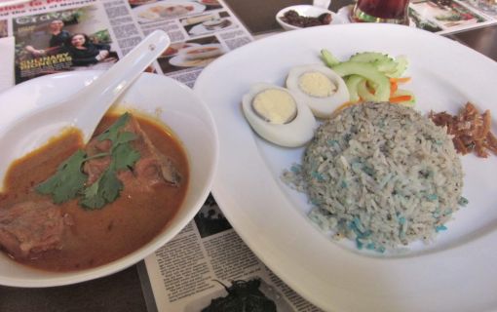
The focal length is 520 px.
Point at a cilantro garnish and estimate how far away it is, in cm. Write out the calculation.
Pixel: (106, 180)
Edge pixels: (54, 202), (136, 136)
Apparent size = √((136 − 54)² + (202 − 136)²) = 105 px
Real size ≈ 6.6 cm
Distance from the camera = focal length × real size / apparent size = 520 × 6.6 / 105 = 32.7 cm
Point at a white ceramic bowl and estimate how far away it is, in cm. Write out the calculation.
Pixel: (305, 13)
Edge pixels: (276, 17), (335, 14)
Apparent size = √((335 − 276)² + (17 − 14)²) = 59 px
Real size ≈ 6.3 cm
Distance from the camera = focal length × real size / apparent size = 520 × 6.3 / 59 = 55.5 cm
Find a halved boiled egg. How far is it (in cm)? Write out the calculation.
Pixel: (279, 115)
Edge pixels: (247, 94), (312, 137)
Apparent size = √((312 − 247)² + (137 − 94)²) = 78 px
Real size ≈ 6.1 cm
Distance from the camera = focal length × real size / apparent size = 520 × 6.1 / 78 = 40.7 cm
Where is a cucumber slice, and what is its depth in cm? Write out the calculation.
Pixel: (368, 75)
Edge pixels: (341, 62), (389, 90)
Apparent size = √((389 − 341)² + (90 − 62)²) = 56 px
Real size ≈ 4.7 cm
Distance from the camera = focal length × real size / apparent size = 520 × 4.7 / 56 = 43.6 cm
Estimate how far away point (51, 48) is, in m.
0.488
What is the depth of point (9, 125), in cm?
33.0
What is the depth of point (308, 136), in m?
0.406
